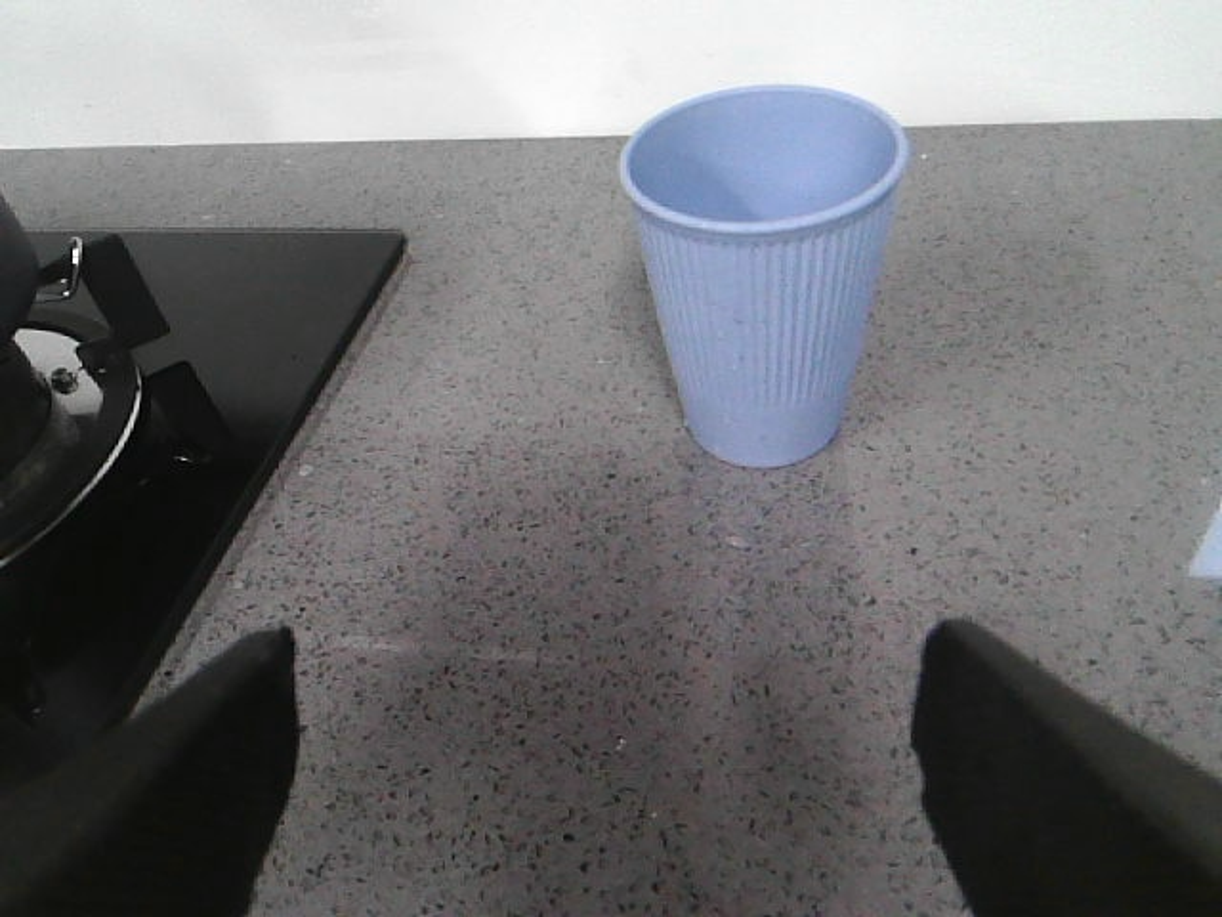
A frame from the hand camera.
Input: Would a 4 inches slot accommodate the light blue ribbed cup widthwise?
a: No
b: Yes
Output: b
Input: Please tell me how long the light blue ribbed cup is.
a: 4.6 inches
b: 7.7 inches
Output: a
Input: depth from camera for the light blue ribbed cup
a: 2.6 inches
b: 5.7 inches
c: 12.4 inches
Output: c
